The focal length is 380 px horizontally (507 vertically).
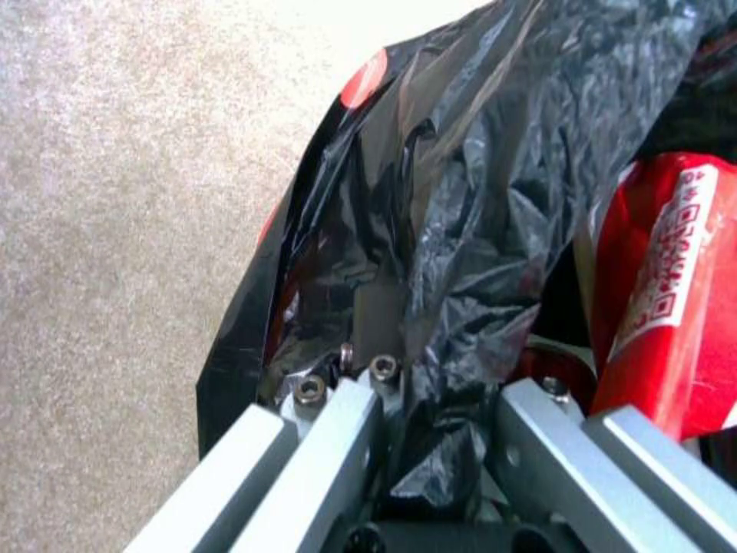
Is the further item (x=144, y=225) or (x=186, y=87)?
(x=186, y=87)

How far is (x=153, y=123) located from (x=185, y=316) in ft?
0.537

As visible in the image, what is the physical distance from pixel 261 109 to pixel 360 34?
0.202 m

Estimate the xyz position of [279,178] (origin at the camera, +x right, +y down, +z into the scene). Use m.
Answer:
(-0.103, -0.085, 0.435)

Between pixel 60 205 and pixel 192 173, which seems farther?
pixel 192 173

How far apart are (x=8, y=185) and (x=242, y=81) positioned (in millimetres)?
238

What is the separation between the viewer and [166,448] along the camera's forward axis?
0.316m

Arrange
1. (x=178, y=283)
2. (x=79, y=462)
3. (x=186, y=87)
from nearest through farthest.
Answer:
1. (x=79, y=462)
2. (x=178, y=283)
3. (x=186, y=87)

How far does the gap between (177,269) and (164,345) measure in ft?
0.185

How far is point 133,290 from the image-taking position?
34.0cm

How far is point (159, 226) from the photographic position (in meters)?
0.365

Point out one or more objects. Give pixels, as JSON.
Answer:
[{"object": "red wrapper", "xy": [676, 291]}]

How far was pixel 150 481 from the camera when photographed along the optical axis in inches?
12.03

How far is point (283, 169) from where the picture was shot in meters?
0.441

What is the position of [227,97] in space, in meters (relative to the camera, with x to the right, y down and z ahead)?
(-0.165, -0.157, 0.437)

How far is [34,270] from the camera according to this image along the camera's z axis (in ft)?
1.026

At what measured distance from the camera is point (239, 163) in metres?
0.419

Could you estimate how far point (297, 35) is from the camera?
0.510 m
